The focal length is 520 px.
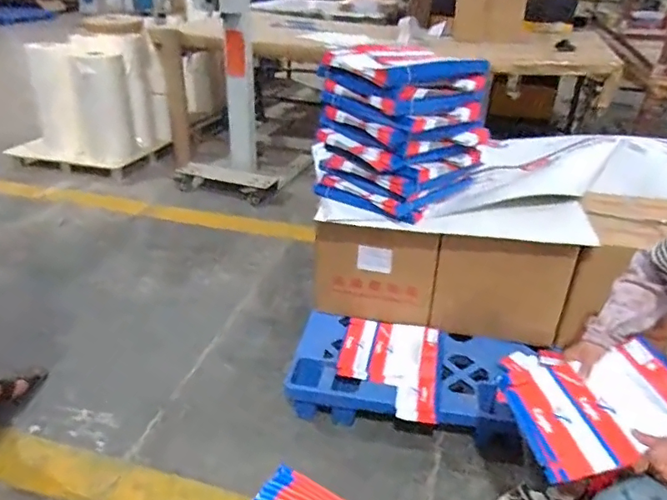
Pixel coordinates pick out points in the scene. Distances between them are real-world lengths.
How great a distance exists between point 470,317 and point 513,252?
25.4 cm

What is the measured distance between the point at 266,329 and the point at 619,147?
4.252ft

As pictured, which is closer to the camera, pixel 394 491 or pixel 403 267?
pixel 394 491

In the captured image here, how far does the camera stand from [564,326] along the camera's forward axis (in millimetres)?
1559

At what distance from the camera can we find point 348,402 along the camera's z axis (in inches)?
57.87

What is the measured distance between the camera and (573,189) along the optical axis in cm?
163.9

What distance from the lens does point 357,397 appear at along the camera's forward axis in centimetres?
145.7

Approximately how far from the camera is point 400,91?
1.29 meters

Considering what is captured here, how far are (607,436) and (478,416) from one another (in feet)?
1.73

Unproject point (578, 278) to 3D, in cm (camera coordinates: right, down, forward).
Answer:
(70.1, 8.2, 149.9)

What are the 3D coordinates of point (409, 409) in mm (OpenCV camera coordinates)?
(201, 421, 1381)

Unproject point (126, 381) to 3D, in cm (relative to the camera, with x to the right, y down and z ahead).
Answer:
(-87.6, 55.5, 221.5)

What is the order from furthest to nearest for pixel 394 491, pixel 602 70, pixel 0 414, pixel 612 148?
1. pixel 602 70
2. pixel 612 148
3. pixel 0 414
4. pixel 394 491

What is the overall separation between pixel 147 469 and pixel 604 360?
3.873 ft

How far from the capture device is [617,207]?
166.9cm

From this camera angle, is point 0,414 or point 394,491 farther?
point 0,414

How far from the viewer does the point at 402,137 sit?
1314mm

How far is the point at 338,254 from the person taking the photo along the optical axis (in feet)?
5.45

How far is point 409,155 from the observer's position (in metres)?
1.37

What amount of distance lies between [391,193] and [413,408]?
1.915 ft

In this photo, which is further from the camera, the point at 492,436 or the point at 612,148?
the point at 612,148

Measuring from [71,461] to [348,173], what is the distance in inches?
43.54

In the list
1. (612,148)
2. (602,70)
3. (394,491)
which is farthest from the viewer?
(602,70)
